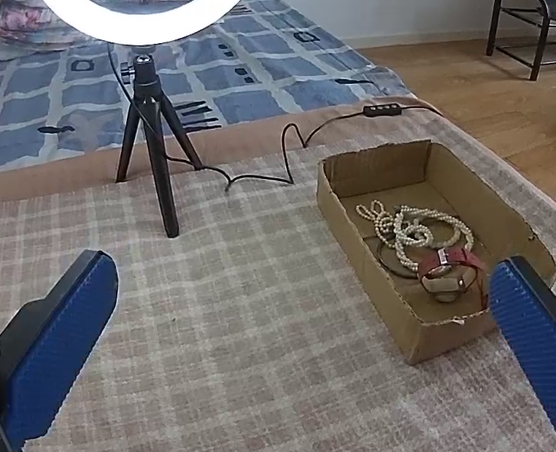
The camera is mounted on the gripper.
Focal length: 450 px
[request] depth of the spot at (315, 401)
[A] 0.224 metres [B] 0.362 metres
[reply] B
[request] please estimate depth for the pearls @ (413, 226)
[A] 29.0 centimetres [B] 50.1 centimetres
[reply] B
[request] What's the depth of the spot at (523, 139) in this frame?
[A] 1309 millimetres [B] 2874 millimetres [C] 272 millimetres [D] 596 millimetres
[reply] A
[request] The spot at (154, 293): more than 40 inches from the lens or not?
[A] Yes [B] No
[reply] B
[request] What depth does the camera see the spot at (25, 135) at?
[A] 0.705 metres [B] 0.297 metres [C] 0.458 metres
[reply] A
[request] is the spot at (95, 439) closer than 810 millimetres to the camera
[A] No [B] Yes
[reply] B
